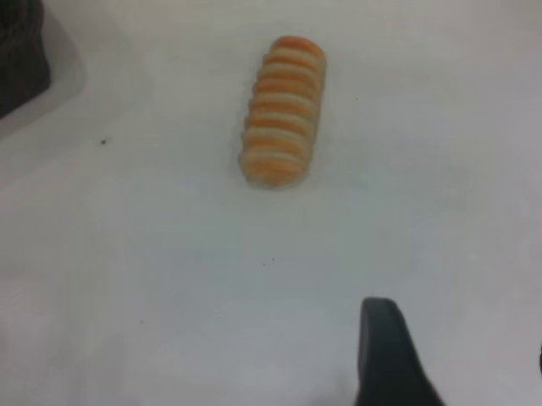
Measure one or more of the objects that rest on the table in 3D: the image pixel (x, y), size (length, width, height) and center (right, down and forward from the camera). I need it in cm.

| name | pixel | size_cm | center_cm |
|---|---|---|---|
| orange toy bread | [281, 122] | [13.5, 6.0, 4.8] | [1.3, -7.9, 46.6] |

